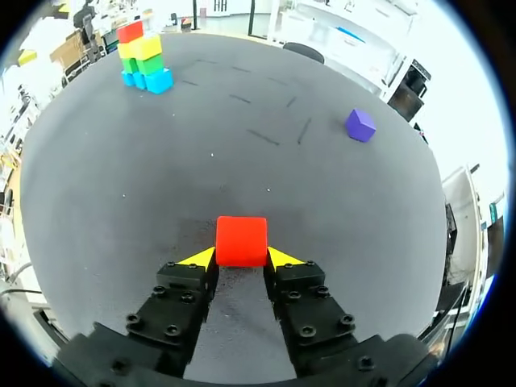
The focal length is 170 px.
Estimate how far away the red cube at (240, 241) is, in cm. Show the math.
Actual size ≈ 3.0 cm
Edges: (215, 241), (266, 241)
Apparent size = 266 - 215 = 51 px
Distance from the camera = focal length * actual size / apparent size = 170 * 3.0 / 51 = 10.0 cm
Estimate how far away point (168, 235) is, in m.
0.12
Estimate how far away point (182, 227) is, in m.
0.12
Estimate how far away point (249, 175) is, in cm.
14.7
